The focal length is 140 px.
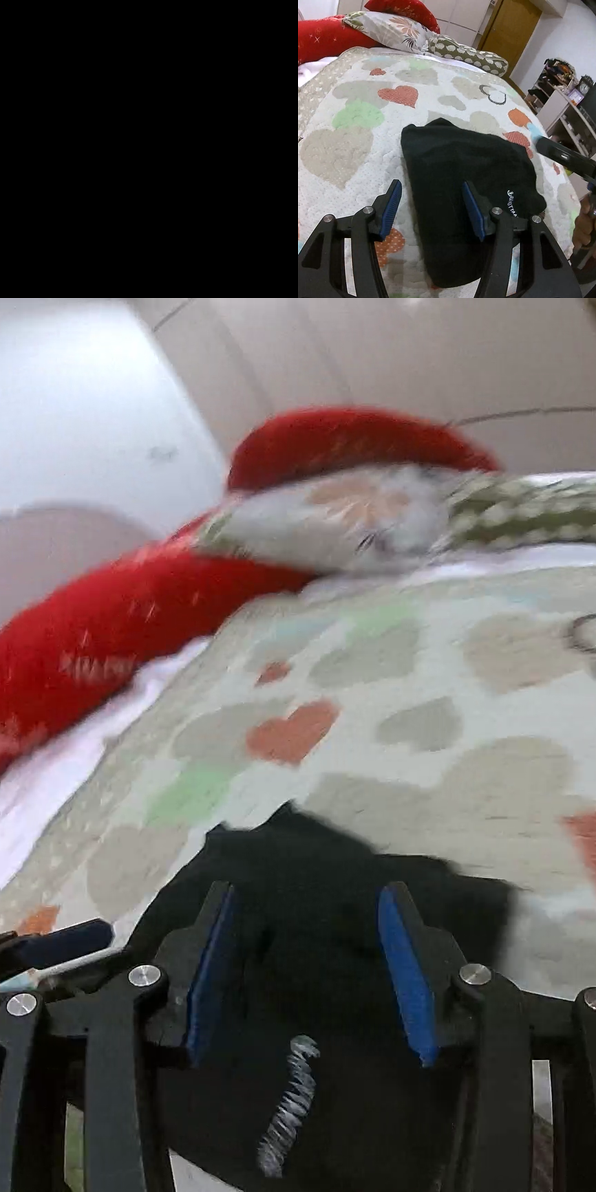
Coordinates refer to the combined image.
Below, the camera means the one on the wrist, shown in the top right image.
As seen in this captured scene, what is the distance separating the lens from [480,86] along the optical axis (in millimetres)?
443

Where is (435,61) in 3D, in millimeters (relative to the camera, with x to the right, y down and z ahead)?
(-37, -361, 500)

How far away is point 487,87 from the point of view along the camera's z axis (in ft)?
1.515

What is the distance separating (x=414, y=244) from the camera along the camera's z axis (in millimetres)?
126

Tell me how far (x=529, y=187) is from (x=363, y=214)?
0.207 metres

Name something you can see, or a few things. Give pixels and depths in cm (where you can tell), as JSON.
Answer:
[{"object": "heart-patterned quilt", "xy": [342, 149], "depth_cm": 16.1}, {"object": "spotted bolster", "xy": [468, 55], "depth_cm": 56.4}, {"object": "black pants", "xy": [468, 164], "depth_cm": 15.7}, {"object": "floral pillow", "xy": [396, 29]}, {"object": "wooden door", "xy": [509, 27]}]

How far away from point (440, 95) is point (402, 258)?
32.8 centimetres

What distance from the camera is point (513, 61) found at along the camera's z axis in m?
2.462

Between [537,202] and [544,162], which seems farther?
[544,162]

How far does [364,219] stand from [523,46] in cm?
353.6

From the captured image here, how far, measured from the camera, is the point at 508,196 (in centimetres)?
16.6

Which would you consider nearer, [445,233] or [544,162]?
[445,233]

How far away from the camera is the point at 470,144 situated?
0.176m

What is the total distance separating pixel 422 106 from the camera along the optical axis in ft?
0.909

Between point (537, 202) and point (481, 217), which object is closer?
point (481, 217)

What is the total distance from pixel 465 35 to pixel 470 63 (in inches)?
62.11

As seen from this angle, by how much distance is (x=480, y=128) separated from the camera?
29.5 centimetres

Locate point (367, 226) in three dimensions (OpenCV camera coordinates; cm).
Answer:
(-4.2, 4.2, 5.9)
